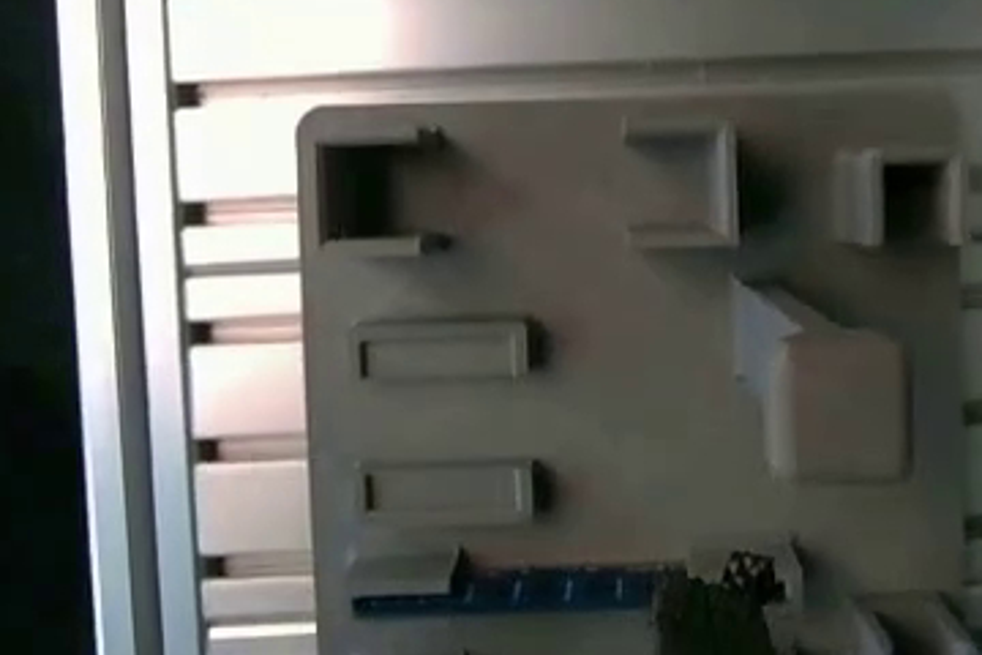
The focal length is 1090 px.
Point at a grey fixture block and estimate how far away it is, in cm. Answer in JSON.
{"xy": [896, 192], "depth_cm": 34.6}
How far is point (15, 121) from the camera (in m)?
1.13
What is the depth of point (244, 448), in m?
0.36
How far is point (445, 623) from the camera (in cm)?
35.6
